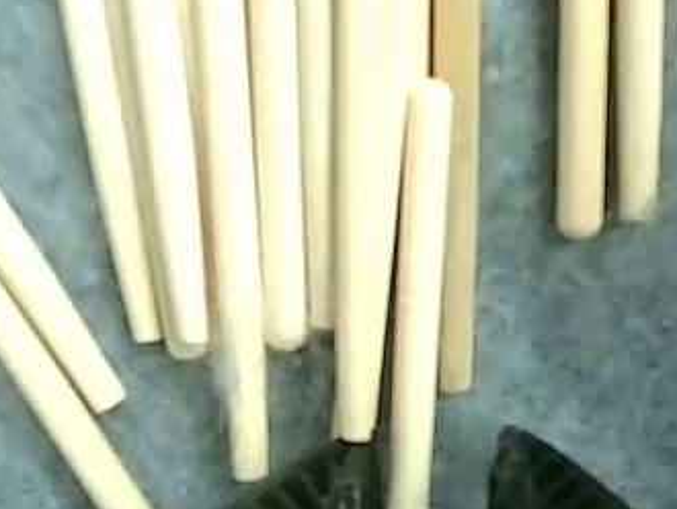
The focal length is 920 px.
- i need the depth for the single chopstick at (x=411, y=411)
Tell me briefly.
- I'd estimate 4.7 inches.
- How far does the point at (x=663, y=23) lie from the point of view of this shot? Tell me briefly.
- Roughly 4.4 inches from the viewpoint.
- Compute the depth of the point at (x=618, y=175) in camera coordinates. Tell me briefly.
- Approximately 4.5 inches.
- Need depth of the point at (x=569, y=493) from the camera. Tell me briefly.
- The point at (x=569, y=493) sits about 4.2 inches away.
